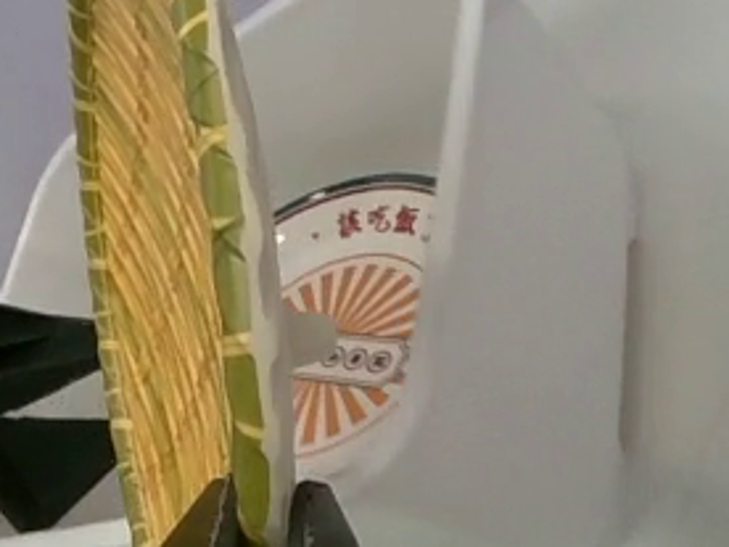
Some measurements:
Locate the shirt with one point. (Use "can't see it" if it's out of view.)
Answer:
can't see it
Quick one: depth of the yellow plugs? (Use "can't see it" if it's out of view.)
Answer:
can't see it
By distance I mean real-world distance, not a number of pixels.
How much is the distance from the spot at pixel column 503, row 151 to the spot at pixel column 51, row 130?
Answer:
Roughly 0.376 metres in a straight line.
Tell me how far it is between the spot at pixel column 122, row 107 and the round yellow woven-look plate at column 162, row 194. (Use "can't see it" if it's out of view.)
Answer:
roughly 0.030 metres
